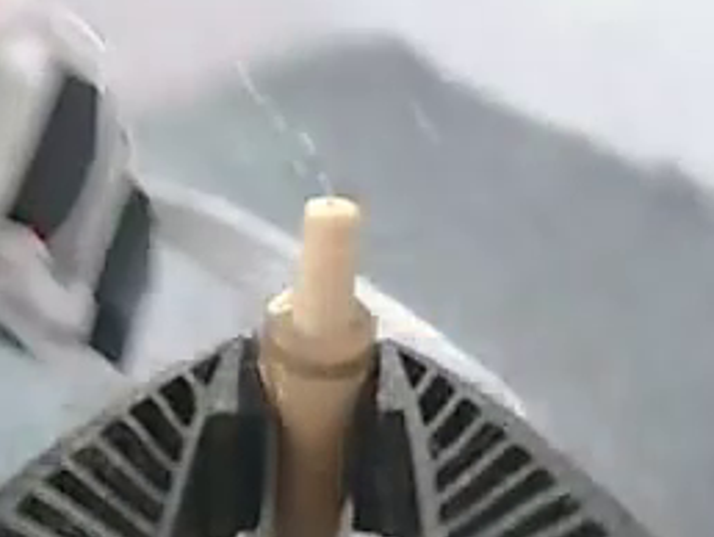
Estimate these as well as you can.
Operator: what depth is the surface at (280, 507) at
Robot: 0.129 metres.
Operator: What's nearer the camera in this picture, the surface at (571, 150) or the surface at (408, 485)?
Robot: The surface at (408, 485).
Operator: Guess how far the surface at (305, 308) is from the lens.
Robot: 0.120 metres.
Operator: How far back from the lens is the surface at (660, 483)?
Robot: 0.456 metres.
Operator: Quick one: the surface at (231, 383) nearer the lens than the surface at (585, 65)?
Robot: Yep.
